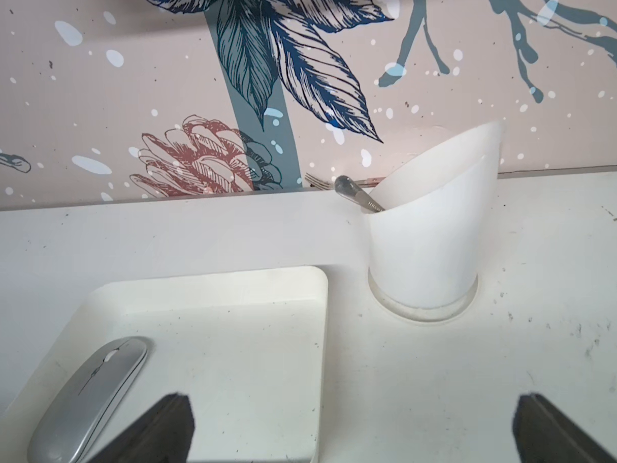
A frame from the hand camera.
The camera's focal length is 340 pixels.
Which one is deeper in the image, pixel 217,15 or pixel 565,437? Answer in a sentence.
Pixel 217,15 lies farther out.
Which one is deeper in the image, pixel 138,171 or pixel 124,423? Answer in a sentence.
Pixel 138,171 lies farther out.
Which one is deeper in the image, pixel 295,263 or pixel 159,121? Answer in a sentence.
Pixel 159,121 lies farther out.
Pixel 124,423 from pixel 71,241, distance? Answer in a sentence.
That's roughly 32.8 centimeters.
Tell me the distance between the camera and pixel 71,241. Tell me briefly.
Around 55.9 centimeters.
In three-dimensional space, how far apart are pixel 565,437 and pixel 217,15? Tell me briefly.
Around 50.4 centimeters, point to point.
